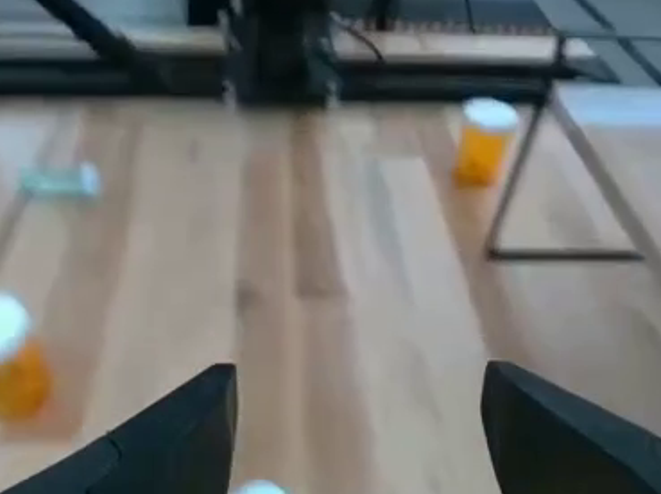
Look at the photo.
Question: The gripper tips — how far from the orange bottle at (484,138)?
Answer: Close to 17.3 inches.

